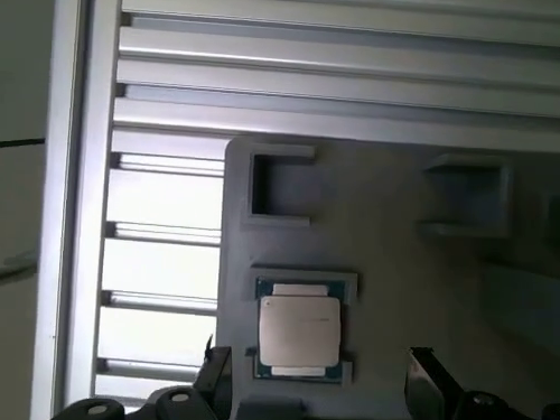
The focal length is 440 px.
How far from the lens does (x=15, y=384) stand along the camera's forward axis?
110.3cm

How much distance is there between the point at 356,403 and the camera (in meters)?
0.243

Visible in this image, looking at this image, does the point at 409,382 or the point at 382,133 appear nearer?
the point at 409,382

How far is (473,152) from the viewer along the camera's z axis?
0.245m

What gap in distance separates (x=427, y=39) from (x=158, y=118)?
15.7 centimetres

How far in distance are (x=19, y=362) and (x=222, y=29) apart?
1162mm

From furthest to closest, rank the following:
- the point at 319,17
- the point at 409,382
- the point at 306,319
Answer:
the point at 319,17, the point at 306,319, the point at 409,382

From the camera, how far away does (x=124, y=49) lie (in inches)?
9.91

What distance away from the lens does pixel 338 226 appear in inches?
9.57

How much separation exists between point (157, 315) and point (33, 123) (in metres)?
1.047

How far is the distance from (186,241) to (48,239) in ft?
0.256

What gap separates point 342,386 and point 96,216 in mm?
168

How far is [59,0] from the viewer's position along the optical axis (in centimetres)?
25.1

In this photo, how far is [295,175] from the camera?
0.244 m

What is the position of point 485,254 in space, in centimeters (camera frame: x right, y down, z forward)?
(11.4, 2.5, 24.2)

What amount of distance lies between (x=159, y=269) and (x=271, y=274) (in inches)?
2.64

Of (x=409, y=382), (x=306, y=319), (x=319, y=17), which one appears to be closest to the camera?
(x=409, y=382)

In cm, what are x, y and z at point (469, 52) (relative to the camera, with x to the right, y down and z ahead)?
(10.6, -8.8, 24.8)

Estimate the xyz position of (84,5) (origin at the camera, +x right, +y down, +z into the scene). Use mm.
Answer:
(-110, -115, 252)

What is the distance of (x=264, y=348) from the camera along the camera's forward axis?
0.753ft

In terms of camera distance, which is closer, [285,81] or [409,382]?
[409,382]

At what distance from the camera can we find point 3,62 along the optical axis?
110.7 centimetres

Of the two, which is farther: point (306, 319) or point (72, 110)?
point (72, 110)
